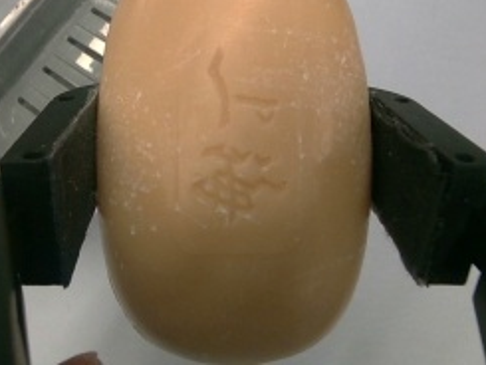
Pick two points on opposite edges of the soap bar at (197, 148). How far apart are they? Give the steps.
True size ≈ 5.6 cm
Edge pixels: (98, 148), (369, 148)
Size in the image = 369 − 98 = 271 px
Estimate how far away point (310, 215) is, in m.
0.08
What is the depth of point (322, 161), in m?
0.08
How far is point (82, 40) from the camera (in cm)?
18.0
